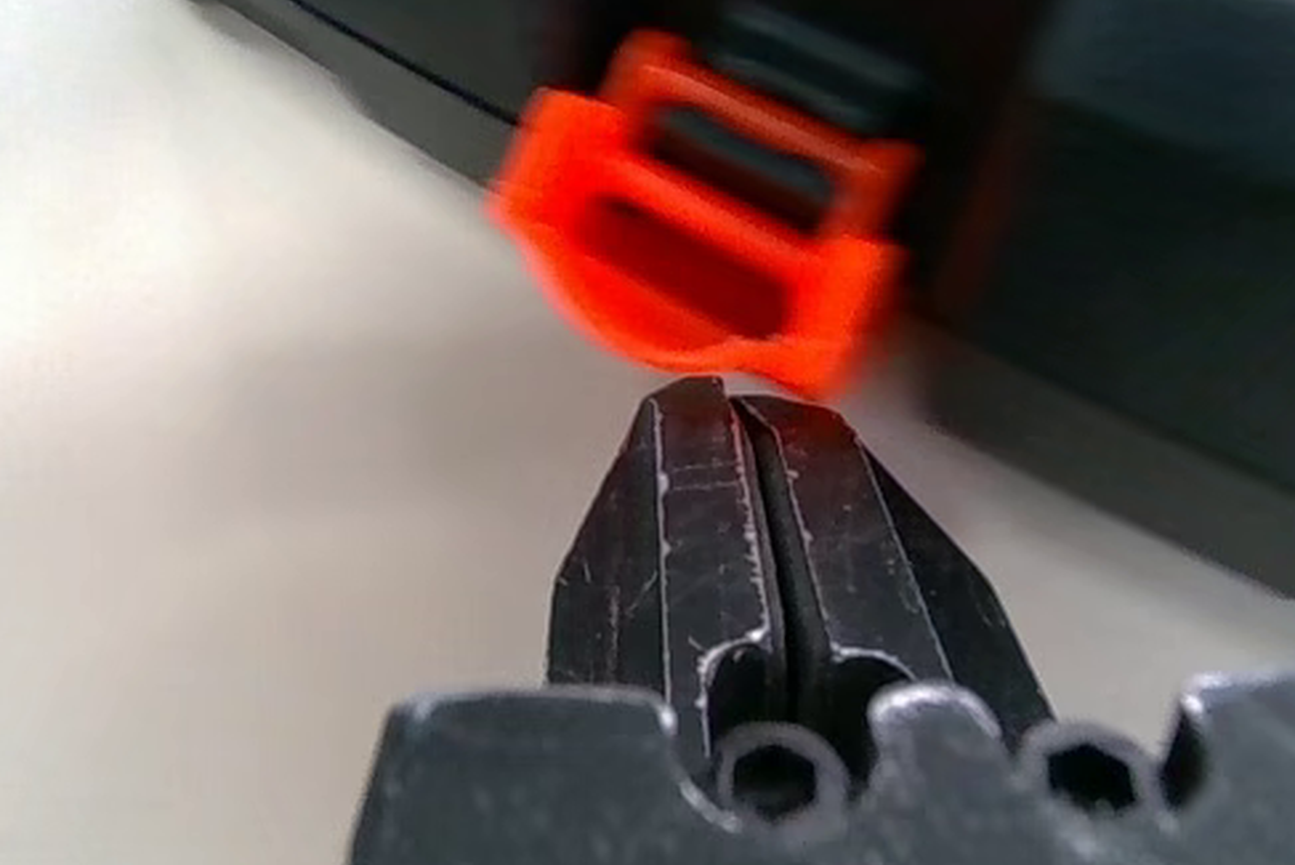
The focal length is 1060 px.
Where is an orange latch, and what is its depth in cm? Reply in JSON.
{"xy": [620, 219], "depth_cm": 9.1}
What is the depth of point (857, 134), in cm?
8.2
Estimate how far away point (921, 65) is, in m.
0.079
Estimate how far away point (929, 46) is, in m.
0.077
